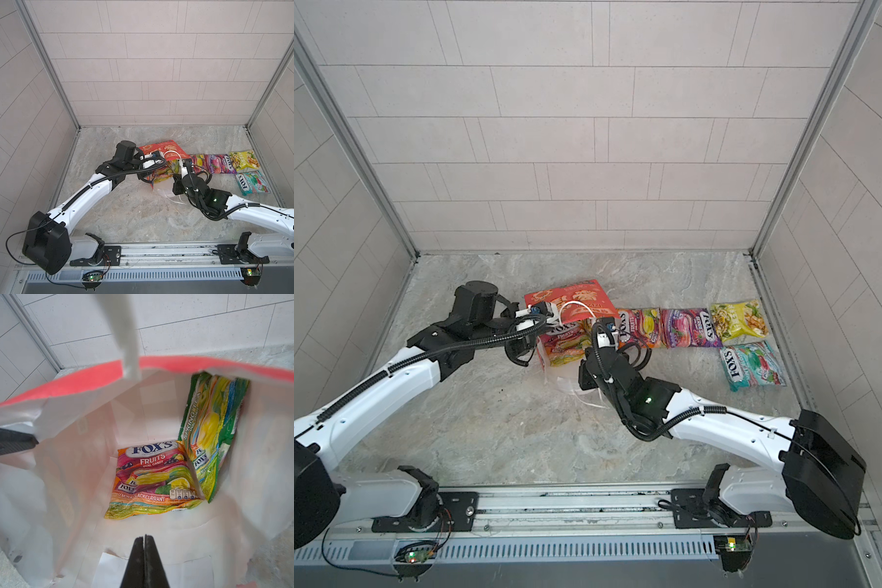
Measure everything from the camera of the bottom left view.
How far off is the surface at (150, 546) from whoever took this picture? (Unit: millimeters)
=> Somewhere near 79mm.
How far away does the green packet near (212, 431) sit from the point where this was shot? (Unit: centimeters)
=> It's about 21.8cm away.
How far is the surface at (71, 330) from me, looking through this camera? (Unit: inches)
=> 23.3in or so.
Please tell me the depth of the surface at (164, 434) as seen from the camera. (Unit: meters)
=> 0.337m, roughly.
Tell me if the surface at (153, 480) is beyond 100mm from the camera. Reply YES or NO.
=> YES
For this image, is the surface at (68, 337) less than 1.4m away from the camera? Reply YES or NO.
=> YES
